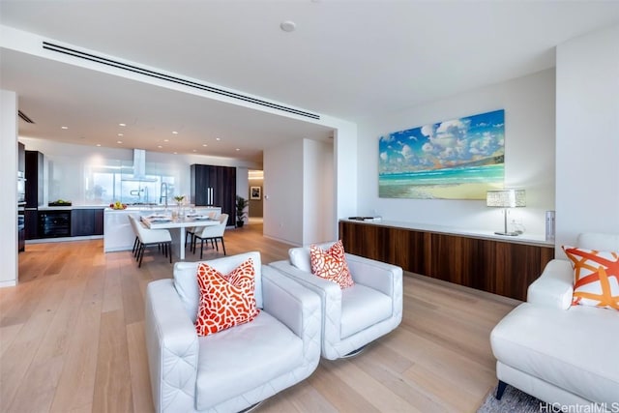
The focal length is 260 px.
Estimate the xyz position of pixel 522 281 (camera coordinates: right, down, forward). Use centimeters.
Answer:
(231, 82, 282)

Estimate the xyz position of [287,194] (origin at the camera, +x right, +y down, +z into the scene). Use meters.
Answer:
(-0.54, -0.29, 6.53)

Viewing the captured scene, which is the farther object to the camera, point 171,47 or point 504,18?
point 171,47

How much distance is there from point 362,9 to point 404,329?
2774mm

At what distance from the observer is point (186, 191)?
8.87 m

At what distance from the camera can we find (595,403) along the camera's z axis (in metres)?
1.20

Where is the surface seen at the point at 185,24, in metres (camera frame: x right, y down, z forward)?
(-1.12, -1.64, 2.35)

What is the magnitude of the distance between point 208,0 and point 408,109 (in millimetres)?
3495

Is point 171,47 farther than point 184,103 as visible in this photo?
No

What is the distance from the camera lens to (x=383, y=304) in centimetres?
205

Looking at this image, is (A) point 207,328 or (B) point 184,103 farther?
(B) point 184,103

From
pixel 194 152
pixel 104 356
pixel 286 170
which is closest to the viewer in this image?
pixel 104 356

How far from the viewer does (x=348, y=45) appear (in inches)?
105

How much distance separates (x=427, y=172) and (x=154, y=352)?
163 inches

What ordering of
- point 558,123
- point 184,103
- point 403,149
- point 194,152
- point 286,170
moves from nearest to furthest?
1. point 558,123
2. point 184,103
3. point 403,149
4. point 286,170
5. point 194,152

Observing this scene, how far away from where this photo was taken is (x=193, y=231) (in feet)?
17.2

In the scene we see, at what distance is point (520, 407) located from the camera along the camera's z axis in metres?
1.47

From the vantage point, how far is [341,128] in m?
5.27

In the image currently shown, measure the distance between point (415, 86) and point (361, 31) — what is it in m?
1.55

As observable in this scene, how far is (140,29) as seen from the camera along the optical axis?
241 cm

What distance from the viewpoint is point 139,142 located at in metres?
6.73

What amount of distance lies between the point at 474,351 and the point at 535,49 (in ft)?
9.94

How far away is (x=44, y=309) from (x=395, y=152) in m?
5.09
